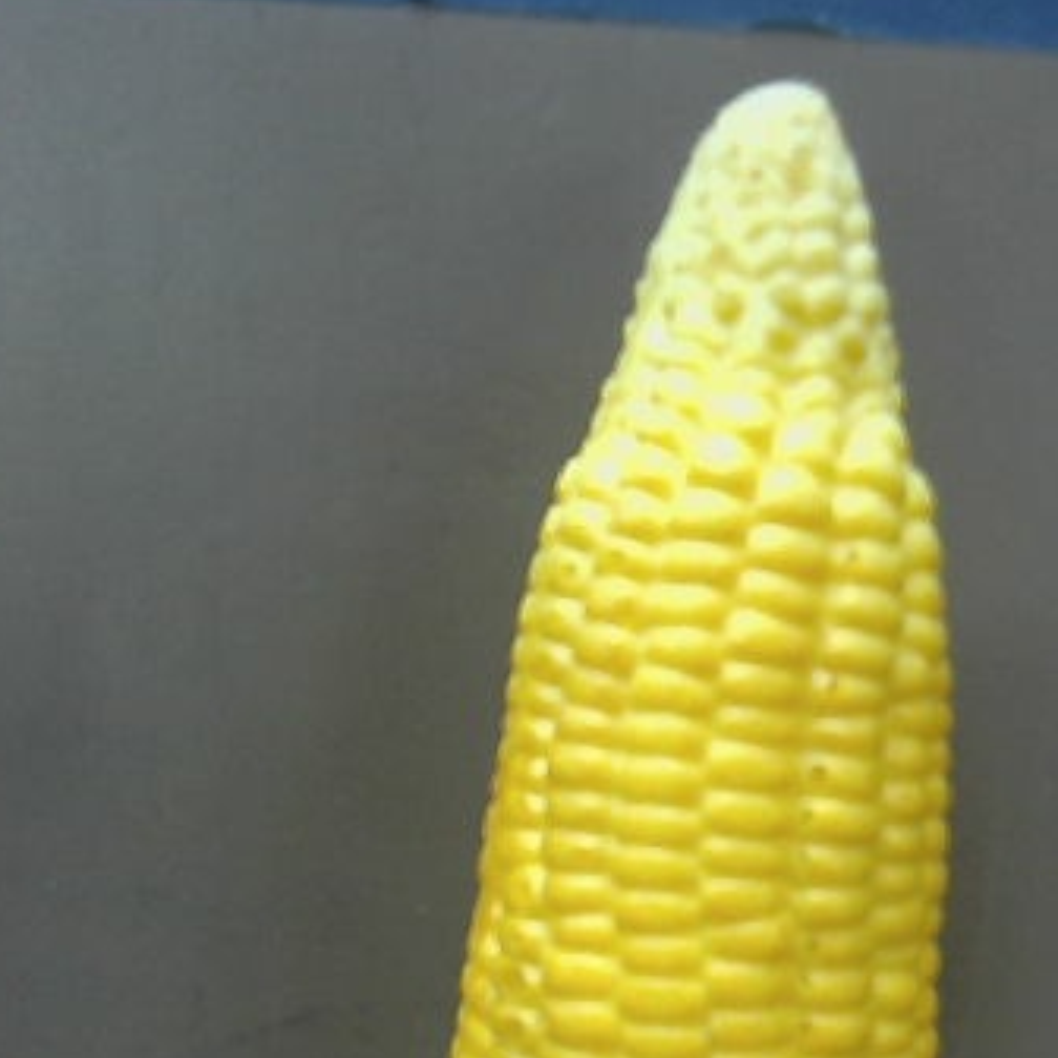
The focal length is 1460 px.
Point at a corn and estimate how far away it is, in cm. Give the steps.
Pixel: (697, 1031)
Edge pixels: (497, 771), (945, 811)
Size in the image = sqrt((945 - 497)^2 + (811 - 771)^2) = 450 px
Actual size ≈ 4.3 cm
Depth = focal length * actual size / size in the image = 1460 * 4.3 / 450 = 14.0 cm
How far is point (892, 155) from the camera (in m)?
0.155
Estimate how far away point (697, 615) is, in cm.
12.7
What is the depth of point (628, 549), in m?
0.130
